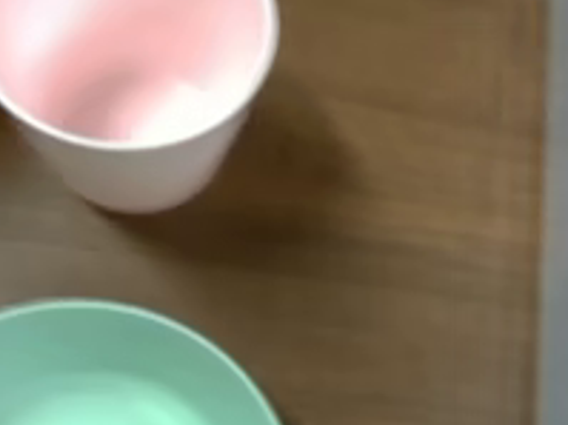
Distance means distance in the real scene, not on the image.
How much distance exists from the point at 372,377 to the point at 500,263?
0.063 meters

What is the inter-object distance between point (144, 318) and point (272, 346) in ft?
0.202

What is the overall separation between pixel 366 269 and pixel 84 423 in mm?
102

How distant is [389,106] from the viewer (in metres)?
0.341

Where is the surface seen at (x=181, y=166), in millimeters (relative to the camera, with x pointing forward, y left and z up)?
(267, 27, 13)

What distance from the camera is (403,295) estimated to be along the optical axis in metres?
0.318

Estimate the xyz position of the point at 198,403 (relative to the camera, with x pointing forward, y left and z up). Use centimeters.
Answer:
(28.3, 2.4, -5.7)

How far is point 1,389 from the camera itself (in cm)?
28.1

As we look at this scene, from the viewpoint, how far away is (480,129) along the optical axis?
342 millimetres

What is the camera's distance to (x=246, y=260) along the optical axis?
31.7cm

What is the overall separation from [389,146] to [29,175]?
12.2 cm

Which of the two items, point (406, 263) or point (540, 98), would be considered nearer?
point (406, 263)

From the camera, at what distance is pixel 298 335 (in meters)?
0.310

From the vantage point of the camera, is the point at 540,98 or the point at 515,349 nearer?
the point at 515,349

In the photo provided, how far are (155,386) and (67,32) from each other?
11.1 cm

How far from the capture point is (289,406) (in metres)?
0.303

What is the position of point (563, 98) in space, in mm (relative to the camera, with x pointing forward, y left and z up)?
(320, -100, 41)

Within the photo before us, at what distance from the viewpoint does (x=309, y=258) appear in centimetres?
31.9

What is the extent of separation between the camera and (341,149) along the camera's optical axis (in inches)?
13.13

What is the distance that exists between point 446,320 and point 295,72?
105mm
